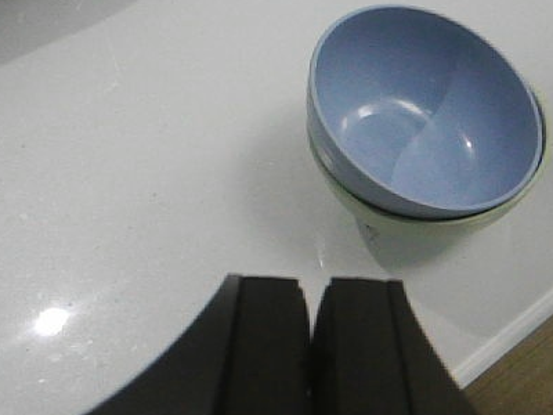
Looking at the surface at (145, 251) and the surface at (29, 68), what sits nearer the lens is the surface at (145, 251).
